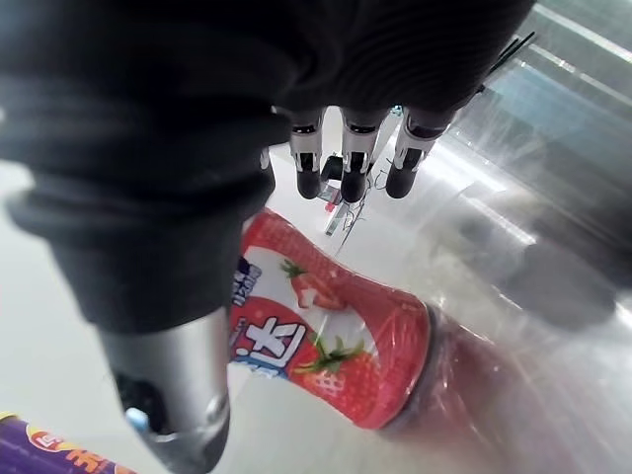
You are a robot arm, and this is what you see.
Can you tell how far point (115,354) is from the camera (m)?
0.063 meters
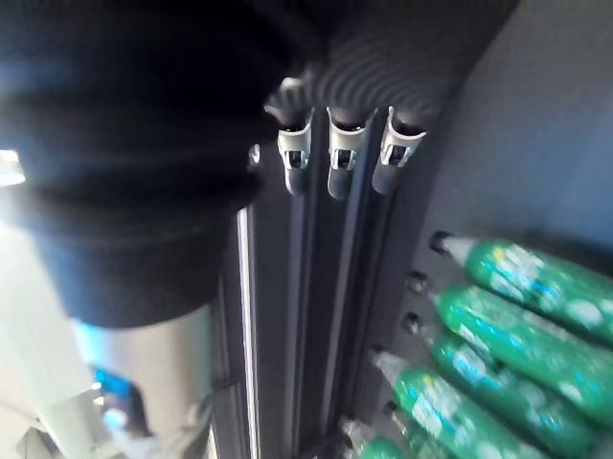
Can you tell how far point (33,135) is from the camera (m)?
0.047 meters
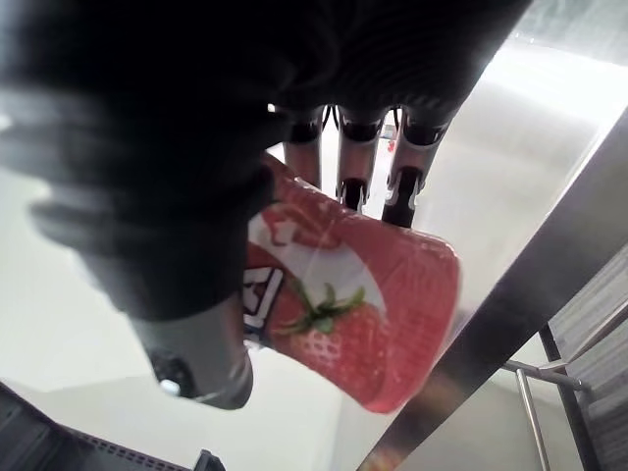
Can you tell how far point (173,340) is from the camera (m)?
0.069 meters
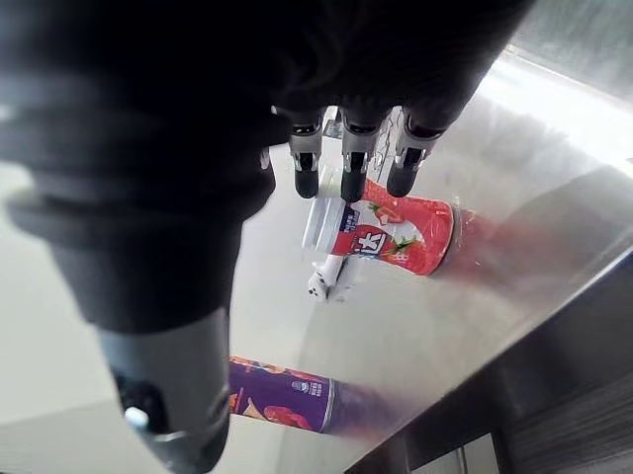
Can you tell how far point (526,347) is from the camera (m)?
0.139 meters
